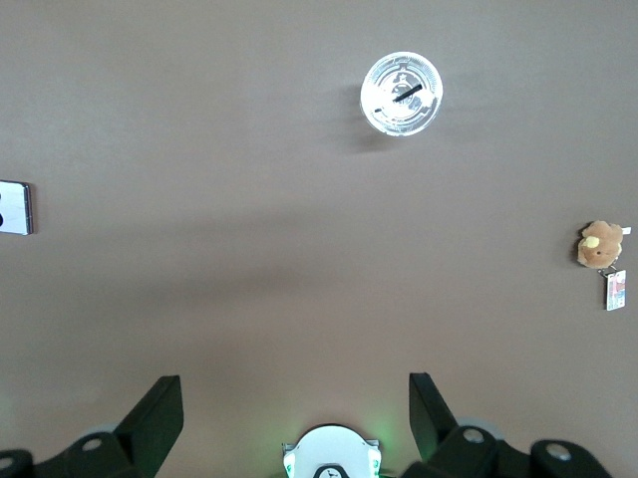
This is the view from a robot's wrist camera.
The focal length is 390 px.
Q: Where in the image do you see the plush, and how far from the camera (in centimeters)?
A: (597,244), 61.0 centimeters
